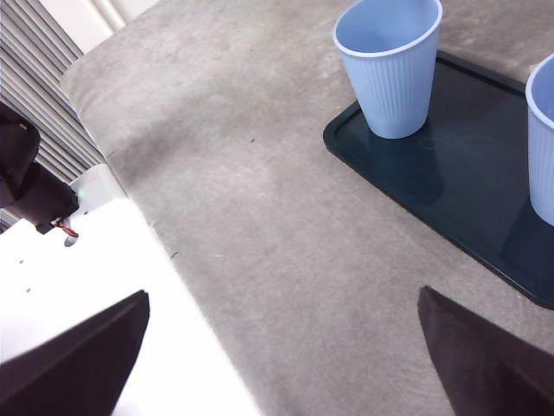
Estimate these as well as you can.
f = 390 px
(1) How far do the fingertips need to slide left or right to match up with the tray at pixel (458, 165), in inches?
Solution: 5.9 in to the right
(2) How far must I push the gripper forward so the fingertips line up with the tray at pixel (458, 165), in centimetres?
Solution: 22.5 cm
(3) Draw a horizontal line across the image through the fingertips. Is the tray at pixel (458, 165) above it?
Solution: yes
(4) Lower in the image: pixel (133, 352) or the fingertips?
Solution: pixel (133, 352)
